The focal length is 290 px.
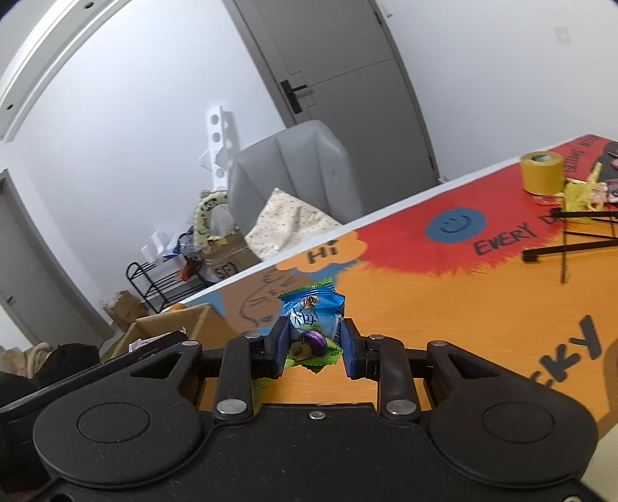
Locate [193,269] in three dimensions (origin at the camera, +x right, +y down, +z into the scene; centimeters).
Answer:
(-91.4, 10.5, 200.7)

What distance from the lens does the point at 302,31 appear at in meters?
1.402

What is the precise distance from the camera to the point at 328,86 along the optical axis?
63.11 inches

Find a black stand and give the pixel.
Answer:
[572, 236]

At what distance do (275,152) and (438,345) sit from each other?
3.385 ft

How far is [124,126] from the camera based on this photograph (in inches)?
62.10

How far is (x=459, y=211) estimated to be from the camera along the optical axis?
0.417m

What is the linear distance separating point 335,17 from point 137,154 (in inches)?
64.55

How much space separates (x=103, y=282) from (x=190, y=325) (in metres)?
2.688

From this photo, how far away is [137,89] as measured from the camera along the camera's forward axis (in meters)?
1.461

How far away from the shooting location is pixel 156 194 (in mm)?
1863

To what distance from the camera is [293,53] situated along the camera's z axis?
4.840ft

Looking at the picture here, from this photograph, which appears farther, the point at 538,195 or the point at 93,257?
the point at 93,257

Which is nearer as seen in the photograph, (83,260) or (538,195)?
(538,195)

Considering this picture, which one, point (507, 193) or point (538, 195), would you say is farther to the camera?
point (507, 193)

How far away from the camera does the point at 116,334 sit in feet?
7.499

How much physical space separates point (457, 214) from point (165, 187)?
199.0 centimetres

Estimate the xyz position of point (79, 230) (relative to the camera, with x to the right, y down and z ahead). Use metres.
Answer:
(-2.113, -0.220, 1.924)
